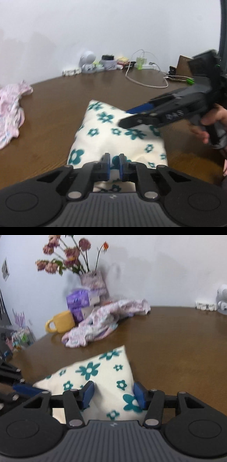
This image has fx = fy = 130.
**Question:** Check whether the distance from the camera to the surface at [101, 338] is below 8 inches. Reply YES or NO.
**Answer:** NO

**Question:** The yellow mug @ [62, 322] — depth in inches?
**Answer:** As far as I can tell, the yellow mug @ [62, 322] is 21.5 inches from the camera.

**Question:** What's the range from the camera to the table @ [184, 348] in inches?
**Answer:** The table @ [184, 348] sits 10.5 inches from the camera.

